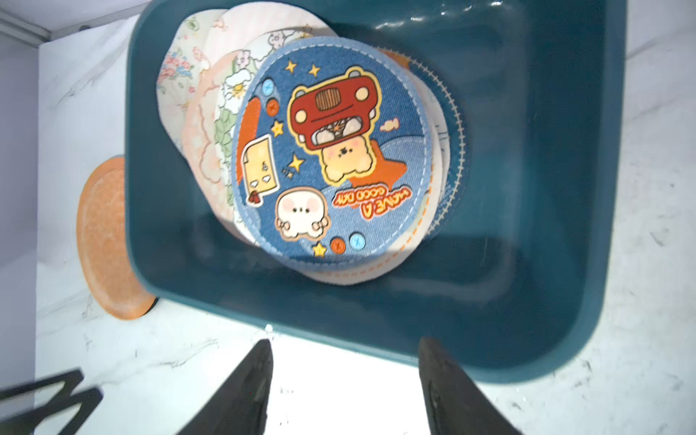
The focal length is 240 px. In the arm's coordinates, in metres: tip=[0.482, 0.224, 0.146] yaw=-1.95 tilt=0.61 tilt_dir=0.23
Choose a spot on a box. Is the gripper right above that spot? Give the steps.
Box: at (546, 189)
Going straight down, the gripper lands at: (397, 283)
Gap right in the picture ~ 0.096 m
Gap up in the picture ~ 0.068 m
Picture right, in the arm's axes = (cos(yaw), sin(yaw)) = (cos(-1.95), sin(-1.95)) = (-0.370, -0.929)
Picture up, in the arm's axes = (-sin(yaw), cos(yaw)) = (0.929, -0.370)
Move = gap right * picture right + gap up * picture up = 0.096 * (-0.370, -0.929) + 0.068 * (0.929, -0.370) = (0.028, -0.114) m
Goal = tip + move = (0.482, 0.224) + (0.028, -0.114) = (0.510, 0.110) m
Length of the move = sqrt(0.028**2 + (-0.114)**2) = 0.117 m
Lined up (within 0.02 m)? 0.117 >= 0.02, so no
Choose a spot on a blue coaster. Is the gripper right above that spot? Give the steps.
Blue coaster: at (332, 150)
Going straight down, the gripper lands at: (397, 283)
Gap right in the picture ~ -0.046 m
Gap up in the picture ~ 0.100 m
Picture right, in the arm's axes = (cos(yaw), sin(yaw)) = (cos(-1.95), sin(-1.95)) = (-0.370, -0.929)
Picture up, in the arm's axes = (-sin(yaw), cos(yaw)) = (0.929, -0.370)
Move = gap right * picture right + gap up * picture up = -0.046 * (-0.370, -0.929) + 0.100 * (0.929, -0.370) = (0.110, 0.006) m
Goal = tip + move = (0.482, 0.224) + (0.110, 0.006) = (0.592, 0.230) m
Length of the move = sqrt(0.110**2 + 0.006**2) = 0.110 m
Lined up (within 0.02 m)? 0.110 >= 0.02, so no
